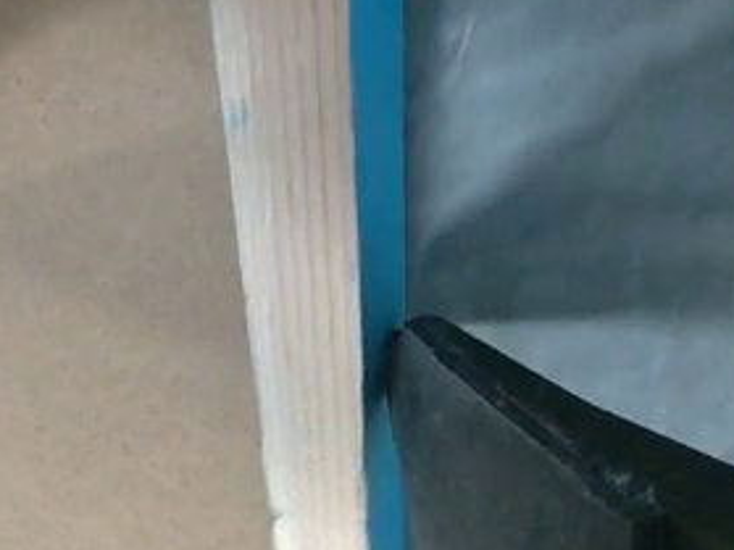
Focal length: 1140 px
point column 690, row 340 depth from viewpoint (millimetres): 154
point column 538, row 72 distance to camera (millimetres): 134
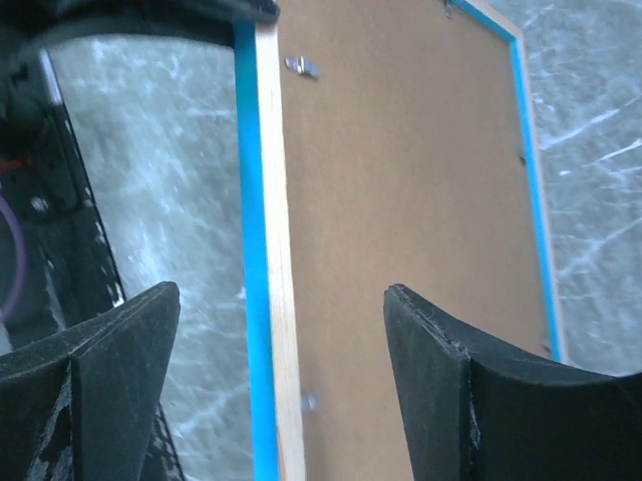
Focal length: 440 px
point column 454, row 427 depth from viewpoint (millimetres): 81
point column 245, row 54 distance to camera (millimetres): 213
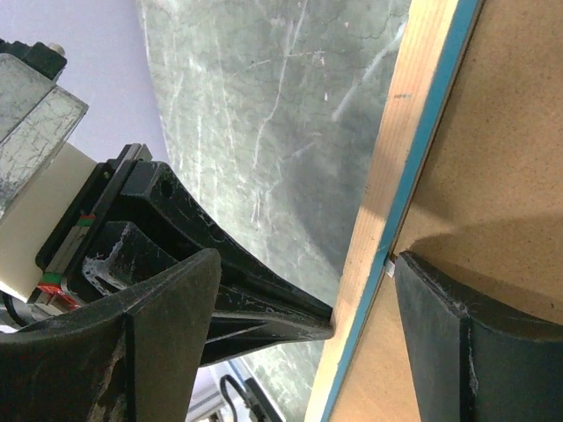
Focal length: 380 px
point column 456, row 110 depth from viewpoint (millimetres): 107
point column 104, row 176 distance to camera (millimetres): 166
